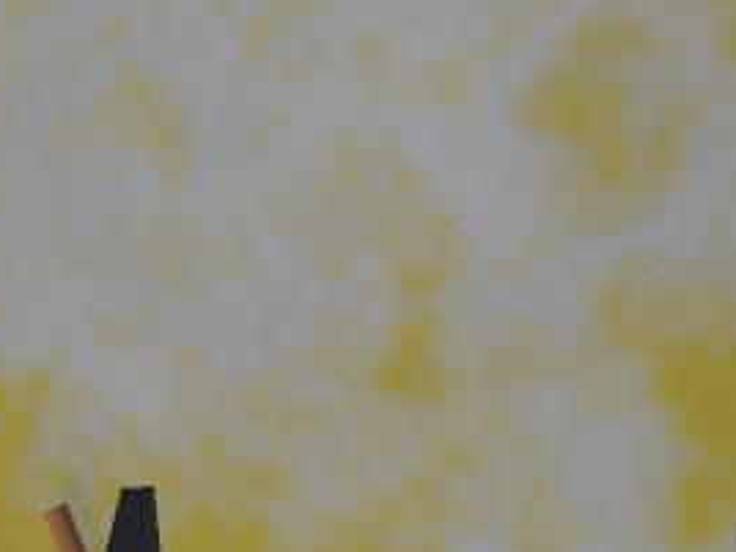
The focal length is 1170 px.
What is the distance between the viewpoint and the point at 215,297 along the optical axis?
217mm

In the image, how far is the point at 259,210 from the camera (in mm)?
216

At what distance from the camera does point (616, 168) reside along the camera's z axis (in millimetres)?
209

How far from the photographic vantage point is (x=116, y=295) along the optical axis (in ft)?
0.720

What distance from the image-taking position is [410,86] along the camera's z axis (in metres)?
0.212

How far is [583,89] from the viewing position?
209 mm

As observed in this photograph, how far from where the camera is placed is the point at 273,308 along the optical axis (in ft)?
0.710

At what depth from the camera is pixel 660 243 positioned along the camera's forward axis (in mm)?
209
